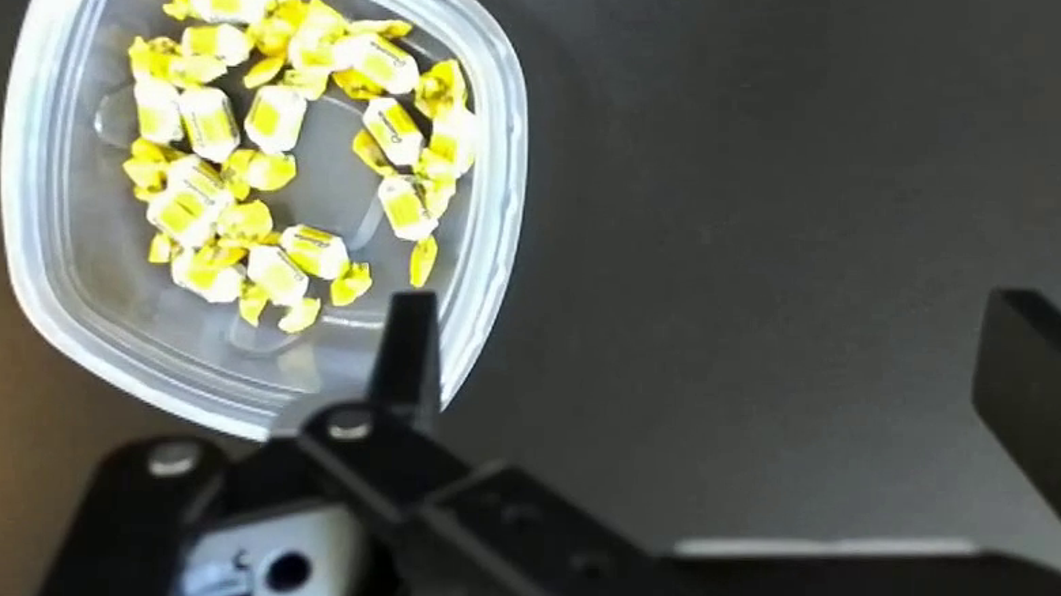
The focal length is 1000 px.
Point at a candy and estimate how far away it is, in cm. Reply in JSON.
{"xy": [392, 127], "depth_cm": 34.9}
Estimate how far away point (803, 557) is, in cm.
9.7
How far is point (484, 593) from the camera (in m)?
0.087
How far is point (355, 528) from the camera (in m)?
0.114
